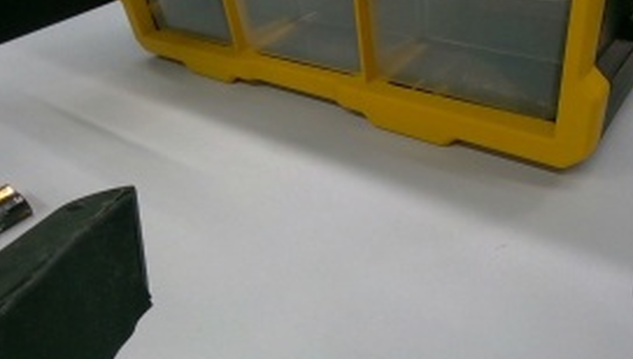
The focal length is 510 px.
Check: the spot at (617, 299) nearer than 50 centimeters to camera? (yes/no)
yes
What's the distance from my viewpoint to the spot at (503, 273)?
20.9 centimeters
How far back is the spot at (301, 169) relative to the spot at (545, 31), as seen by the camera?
6.7 centimeters
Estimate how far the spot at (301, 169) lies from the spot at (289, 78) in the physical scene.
9.0 centimeters
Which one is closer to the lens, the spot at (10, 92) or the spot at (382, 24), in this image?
the spot at (382, 24)
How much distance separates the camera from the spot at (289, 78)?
35.6 centimeters
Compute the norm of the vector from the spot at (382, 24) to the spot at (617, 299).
18.7 centimeters
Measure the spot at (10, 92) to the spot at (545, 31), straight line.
45.4 centimeters
